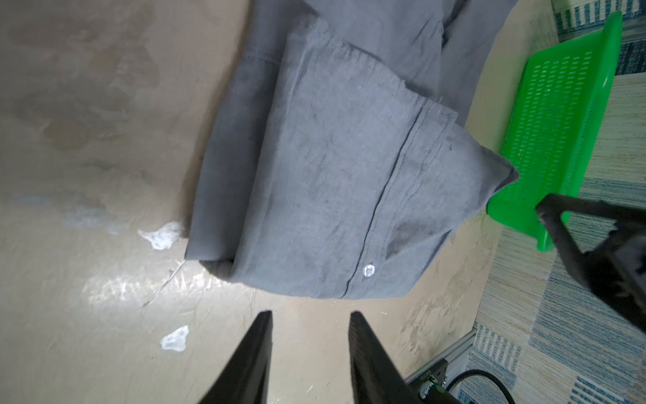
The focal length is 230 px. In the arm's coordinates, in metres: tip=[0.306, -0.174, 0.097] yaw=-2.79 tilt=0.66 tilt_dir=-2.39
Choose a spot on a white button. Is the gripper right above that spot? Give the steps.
White button: pixel (368, 270)
Going straight down, the gripper lands at: (258, 271)
Gap right in the picture ≈ 0.103 m
Gap up in the picture ≈ -0.033 m
Picture right, in the arm's axes = (cos(yaw), sin(yaw)) = (cos(-2.79), sin(-2.79)) = (-0.939, -0.344)
Picture up, in the arm's axes = (-sin(yaw), cos(yaw)) = (0.344, -0.939)
Move = gap right × picture right + gap up × picture up = 0.103 × (-0.939, -0.344) + (-0.033) × (0.344, -0.939) = (-0.108, -0.004) m
Target = tip + move = (0.306, -0.174) + (-0.108, -0.004) = (0.198, -0.178) m
Distance to move = √((-0.108)² + (-0.004)²) = 0.108 m
Lined up (within 0.02 m)? 0.108 ≥ 0.02, so no
